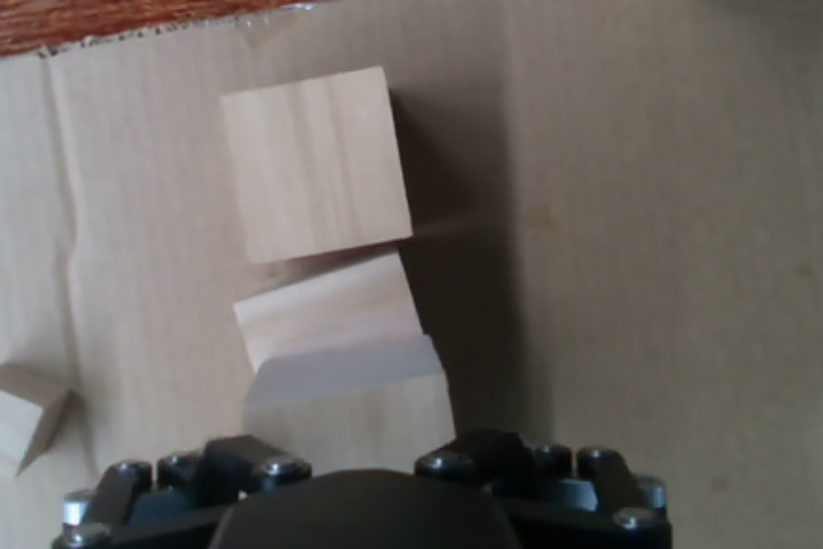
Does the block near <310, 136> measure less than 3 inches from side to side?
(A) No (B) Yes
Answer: B
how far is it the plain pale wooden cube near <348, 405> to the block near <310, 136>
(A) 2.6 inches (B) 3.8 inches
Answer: B
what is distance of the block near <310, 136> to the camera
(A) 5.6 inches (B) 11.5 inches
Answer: B
